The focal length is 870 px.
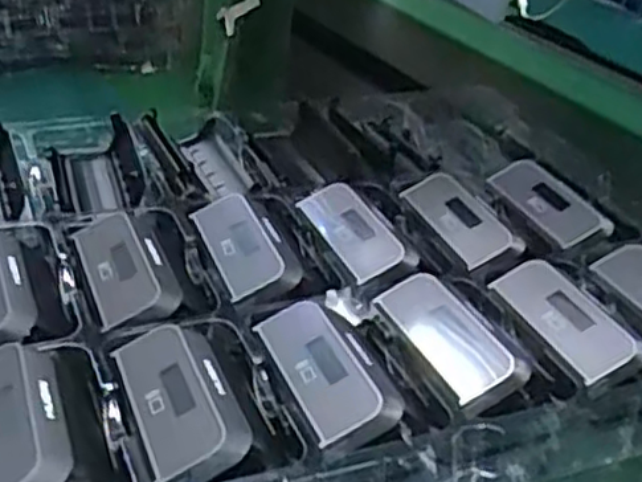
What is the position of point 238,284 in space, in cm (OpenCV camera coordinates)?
(-3.6, 1.9, 38.4)

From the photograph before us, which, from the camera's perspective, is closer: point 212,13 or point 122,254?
point 122,254

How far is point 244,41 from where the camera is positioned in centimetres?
52.9

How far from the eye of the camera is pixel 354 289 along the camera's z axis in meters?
0.401

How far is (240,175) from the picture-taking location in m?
0.479

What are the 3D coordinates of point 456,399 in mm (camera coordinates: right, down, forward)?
(52, 61, 332)

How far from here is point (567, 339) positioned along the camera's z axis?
0.372 meters

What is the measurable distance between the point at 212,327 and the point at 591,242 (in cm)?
20.2

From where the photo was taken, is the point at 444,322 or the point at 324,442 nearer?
the point at 324,442

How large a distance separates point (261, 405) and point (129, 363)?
5.3cm

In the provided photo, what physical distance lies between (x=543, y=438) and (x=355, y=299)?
0.104 metres

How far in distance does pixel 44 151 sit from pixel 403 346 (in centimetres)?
24.6

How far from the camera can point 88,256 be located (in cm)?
38.9

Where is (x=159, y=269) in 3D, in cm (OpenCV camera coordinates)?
(-7.0, 1.2, 37.4)

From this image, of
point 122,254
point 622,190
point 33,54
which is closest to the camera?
point 122,254

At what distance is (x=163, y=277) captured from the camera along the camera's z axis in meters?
0.372

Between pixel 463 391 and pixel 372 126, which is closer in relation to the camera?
pixel 463 391

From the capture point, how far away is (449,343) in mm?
353

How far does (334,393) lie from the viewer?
0.317 m

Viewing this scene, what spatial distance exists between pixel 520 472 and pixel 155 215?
212 mm

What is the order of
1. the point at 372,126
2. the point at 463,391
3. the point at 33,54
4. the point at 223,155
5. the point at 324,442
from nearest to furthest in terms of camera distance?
the point at 324,442 < the point at 463,391 < the point at 223,155 < the point at 372,126 < the point at 33,54

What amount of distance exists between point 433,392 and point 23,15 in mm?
640

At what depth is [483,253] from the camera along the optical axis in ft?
1.381
